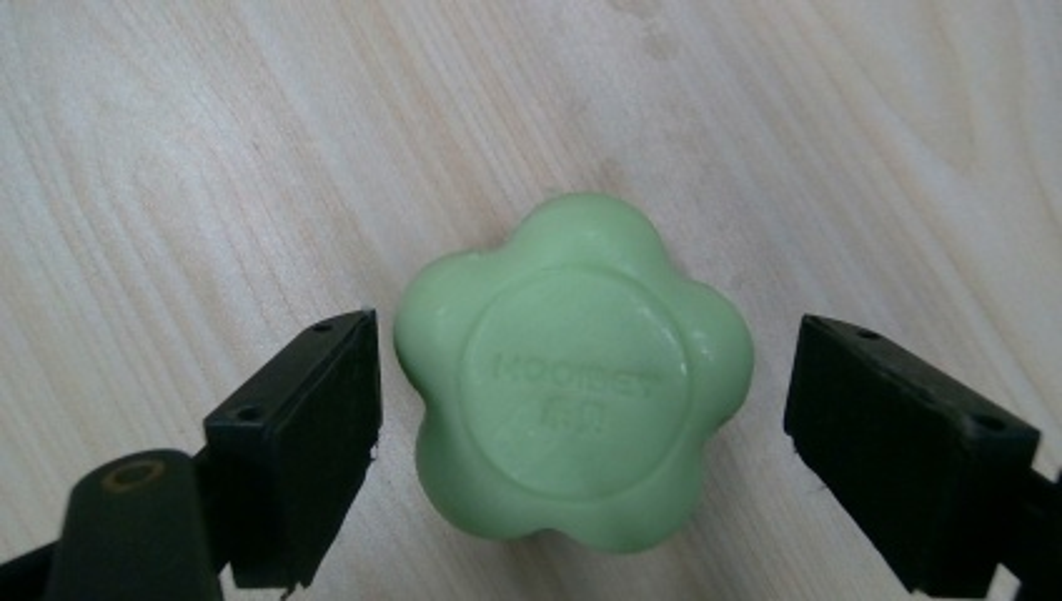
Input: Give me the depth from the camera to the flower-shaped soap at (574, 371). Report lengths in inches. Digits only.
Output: 3.5
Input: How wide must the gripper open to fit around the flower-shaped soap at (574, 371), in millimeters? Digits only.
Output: 62
